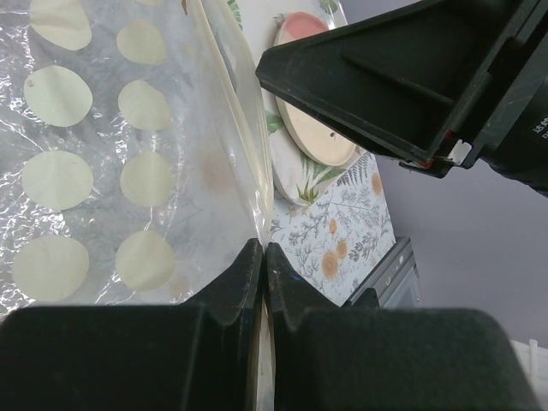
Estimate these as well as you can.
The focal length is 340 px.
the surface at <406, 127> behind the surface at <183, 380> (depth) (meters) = 0.11
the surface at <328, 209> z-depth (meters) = 0.48
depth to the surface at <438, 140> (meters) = 0.13
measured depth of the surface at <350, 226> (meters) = 0.52
